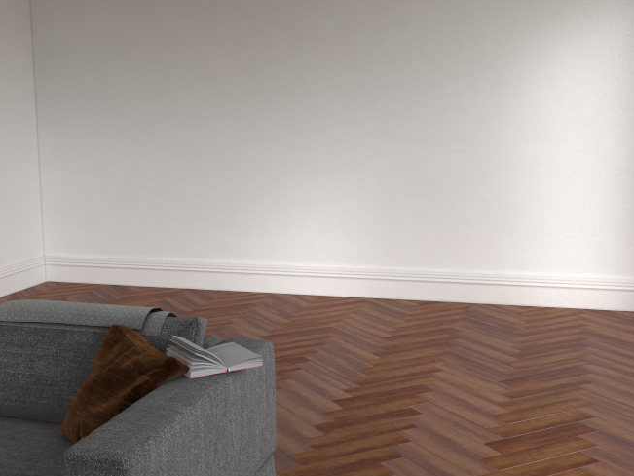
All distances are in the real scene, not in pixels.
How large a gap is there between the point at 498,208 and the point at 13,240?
4.15 m

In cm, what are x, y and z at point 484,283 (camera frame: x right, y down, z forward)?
(130, 35, 686)

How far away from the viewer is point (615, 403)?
4605 mm

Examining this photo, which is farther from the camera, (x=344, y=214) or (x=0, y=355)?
(x=344, y=214)

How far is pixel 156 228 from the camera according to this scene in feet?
24.9

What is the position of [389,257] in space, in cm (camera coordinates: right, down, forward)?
(58, 16, 706)

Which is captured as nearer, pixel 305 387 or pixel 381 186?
pixel 305 387

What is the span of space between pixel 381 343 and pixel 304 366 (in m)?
0.71

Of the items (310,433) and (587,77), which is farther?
(587,77)

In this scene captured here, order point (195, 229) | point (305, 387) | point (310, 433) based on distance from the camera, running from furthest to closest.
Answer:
point (195, 229), point (305, 387), point (310, 433)

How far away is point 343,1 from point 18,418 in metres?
4.60

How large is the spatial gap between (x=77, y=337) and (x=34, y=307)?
0.25 metres

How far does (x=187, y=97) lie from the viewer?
7.33m

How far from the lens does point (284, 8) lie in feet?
23.0

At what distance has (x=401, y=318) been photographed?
644cm

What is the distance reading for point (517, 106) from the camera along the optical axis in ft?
21.7

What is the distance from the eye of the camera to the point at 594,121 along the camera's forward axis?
6.50m

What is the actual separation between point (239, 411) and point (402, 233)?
13.6ft

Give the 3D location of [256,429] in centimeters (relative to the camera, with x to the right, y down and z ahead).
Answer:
(-23, 71, 323)

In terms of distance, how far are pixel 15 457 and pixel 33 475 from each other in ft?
0.61

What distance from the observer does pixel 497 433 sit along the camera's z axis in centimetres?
418

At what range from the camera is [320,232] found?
7.19m

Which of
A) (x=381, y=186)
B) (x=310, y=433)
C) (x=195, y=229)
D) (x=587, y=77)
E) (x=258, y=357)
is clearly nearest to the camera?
(x=258, y=357)
